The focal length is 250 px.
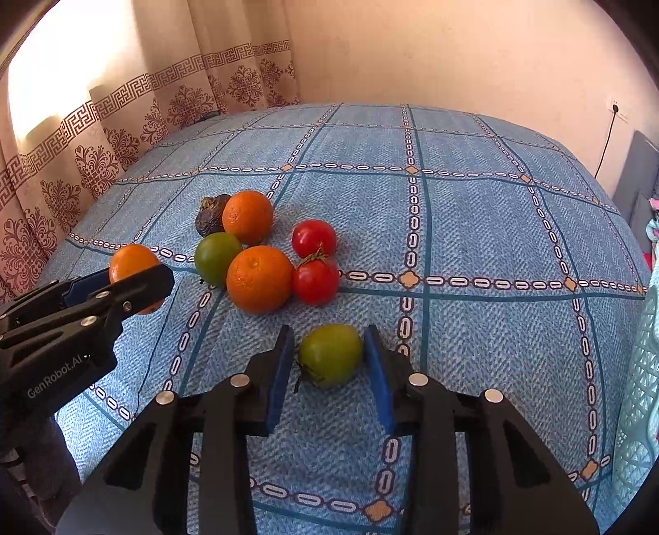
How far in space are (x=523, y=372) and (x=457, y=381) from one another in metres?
0.041

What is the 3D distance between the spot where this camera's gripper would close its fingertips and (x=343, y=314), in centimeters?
1.8

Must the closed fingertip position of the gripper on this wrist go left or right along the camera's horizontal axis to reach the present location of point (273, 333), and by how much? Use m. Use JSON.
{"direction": "left", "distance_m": 0.031}

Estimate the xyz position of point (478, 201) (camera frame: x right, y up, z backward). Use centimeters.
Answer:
(12.9, 5.9, -18.2)

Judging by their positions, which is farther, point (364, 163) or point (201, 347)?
point (364, 163)

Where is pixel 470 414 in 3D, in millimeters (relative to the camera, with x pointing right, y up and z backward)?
(47, -47, -63)

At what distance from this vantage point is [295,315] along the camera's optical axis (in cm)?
14.2

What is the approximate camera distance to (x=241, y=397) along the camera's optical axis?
71 mm

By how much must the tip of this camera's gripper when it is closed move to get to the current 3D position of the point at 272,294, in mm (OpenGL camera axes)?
(-30, 24, -1)

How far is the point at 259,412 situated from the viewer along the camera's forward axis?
2.64 inches

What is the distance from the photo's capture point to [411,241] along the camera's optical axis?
16.6 centimetres

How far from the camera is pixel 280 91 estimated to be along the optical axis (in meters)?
0.868

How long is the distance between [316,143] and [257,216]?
16.4 centimetres

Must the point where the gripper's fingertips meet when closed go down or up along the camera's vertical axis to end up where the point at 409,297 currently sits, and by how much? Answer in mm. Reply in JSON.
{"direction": "up", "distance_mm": 21}

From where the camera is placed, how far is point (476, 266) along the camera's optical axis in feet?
0.474

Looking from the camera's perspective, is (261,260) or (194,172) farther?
(194,172)

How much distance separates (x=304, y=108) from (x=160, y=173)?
0.284 meters

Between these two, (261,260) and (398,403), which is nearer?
(398,403)

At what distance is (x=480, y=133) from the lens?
276 millimetres

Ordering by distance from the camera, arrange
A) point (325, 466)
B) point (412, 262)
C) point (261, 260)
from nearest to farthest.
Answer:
point (325, 466)
point (261, 260)
point (412, 262)

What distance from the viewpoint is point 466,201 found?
0.183 m

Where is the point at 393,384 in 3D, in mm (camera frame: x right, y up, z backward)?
(23, -39, -77)

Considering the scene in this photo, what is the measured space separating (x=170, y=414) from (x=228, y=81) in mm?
842

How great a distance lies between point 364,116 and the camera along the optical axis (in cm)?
33.8

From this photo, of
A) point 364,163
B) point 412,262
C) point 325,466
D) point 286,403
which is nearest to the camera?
point 325,466

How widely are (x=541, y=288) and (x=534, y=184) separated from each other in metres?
0.138

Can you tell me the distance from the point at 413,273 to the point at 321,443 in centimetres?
11.0
